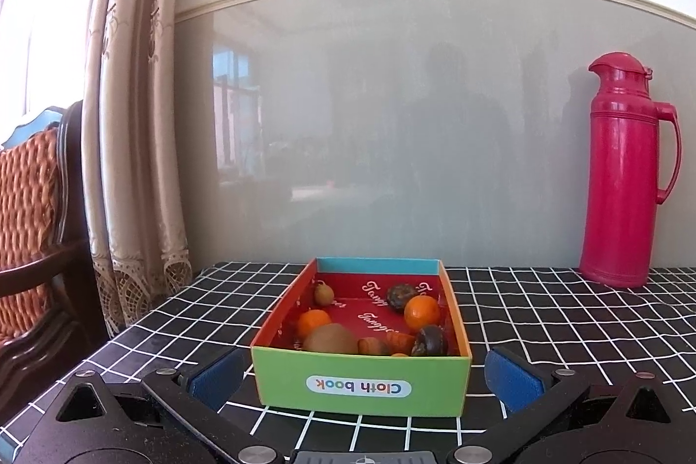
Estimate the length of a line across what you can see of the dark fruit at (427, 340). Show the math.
True size ~ 2.7 cm
Endpoints: (415, 340), (446, 340)
Size in pixels = 446 - 415 = 31 px
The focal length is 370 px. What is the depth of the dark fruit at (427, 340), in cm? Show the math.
Depth = focal length * true size / size in pixels = 370 * 2.7 / 31 = 32.2 cm
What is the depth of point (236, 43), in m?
0.599
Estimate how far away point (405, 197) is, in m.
0.637
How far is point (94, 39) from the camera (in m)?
0.463
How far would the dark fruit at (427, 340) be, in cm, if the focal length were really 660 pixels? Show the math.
Depth = focal length * true size / size in pixels = 660 * 2.7 / 31 = 57.5 cm
